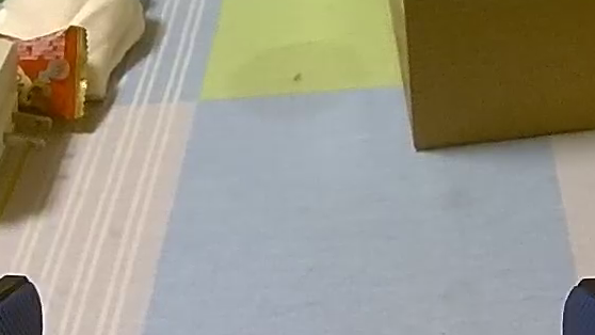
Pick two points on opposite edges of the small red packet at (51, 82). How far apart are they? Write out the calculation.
Actual size ≈ 3.6 cm
Endpoints: (51, 34), (51, 116)
Size in pixels = 116 - 34 = 82 px
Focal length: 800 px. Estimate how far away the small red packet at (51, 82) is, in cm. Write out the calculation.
Distance from the camera = focal length * actual size / size in pixels = 800 * 3.6 / 82 = 35.1 cm
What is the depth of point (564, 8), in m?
0.269
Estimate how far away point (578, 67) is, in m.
0.287
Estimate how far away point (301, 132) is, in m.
0.333
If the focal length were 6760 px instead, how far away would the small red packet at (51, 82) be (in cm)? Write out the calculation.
Distance from the camera = focal length * actual size / size in pixels = 6760 * 3.6 / 82 = 296.8 cm
